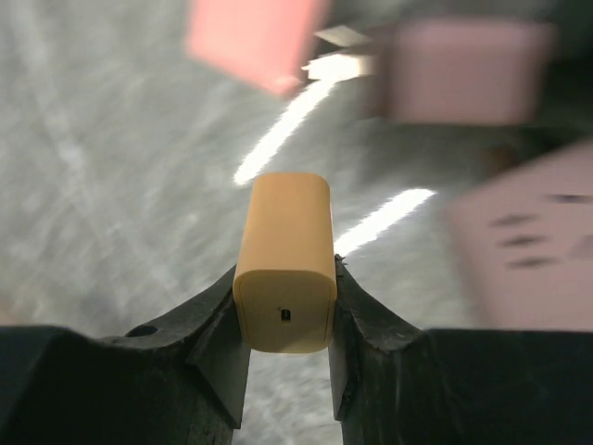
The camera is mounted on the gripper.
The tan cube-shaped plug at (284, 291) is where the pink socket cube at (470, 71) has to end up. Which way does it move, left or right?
left

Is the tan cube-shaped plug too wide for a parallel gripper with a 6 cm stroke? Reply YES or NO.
NO

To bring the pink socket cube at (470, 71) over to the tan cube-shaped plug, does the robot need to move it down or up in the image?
down

